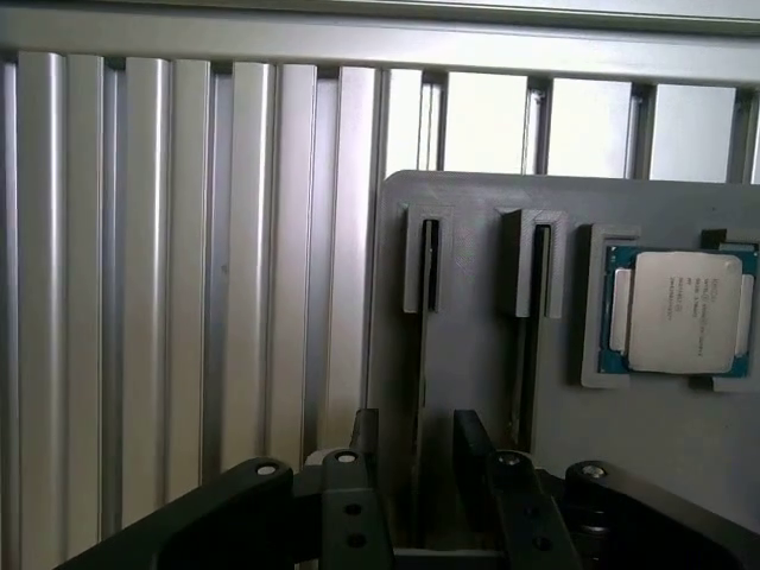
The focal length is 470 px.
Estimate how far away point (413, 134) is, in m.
0.18
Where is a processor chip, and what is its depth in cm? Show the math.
Position in the image: (686, 291)
Edge pixels: (680, 372), (689, 252)
Span in pixels = sqrt((689 - 680)**2 + (372 - 252)**2) = 120 px
True span ~ 4.2 cm
Depth = focal length * true span / span in pixels = 470 * 4.2 / 120 = 16.4 cm
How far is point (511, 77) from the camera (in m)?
0.18
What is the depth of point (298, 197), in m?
0.18
